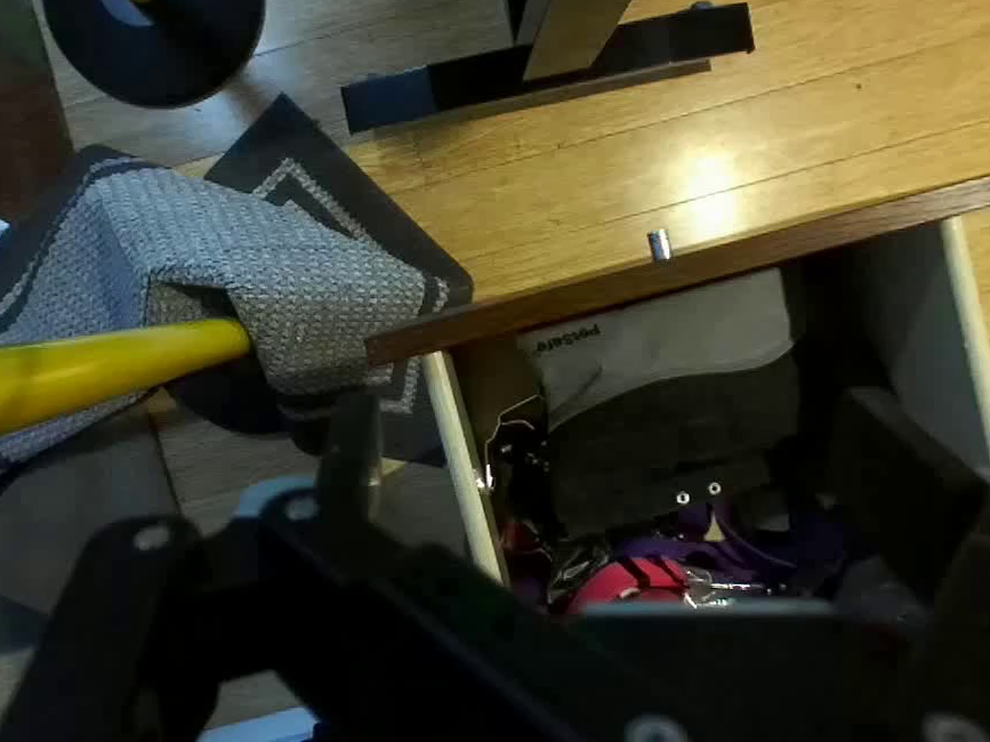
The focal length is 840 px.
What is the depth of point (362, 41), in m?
1.387
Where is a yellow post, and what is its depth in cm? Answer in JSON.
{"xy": [29, 389], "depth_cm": 60.1}
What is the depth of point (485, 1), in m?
1.379
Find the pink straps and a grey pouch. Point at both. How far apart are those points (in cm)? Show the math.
Pink straps: pixel (632, 579), depth ≈ 56.7 cm
Grey pouch: pixel (669, 341), depth ≈ 53.2 cm
Gap across the image ≈ 16.2 cm
Depth gap = 56.7 − 53.2 = 3.5 cm
Total distance = √(gap across the image² + depth gap²) = √(16.2² + 3.5²) = 16.6 cm
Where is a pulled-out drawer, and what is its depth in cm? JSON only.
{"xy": [702, 268], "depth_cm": 43.7}
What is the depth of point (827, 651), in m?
0.092
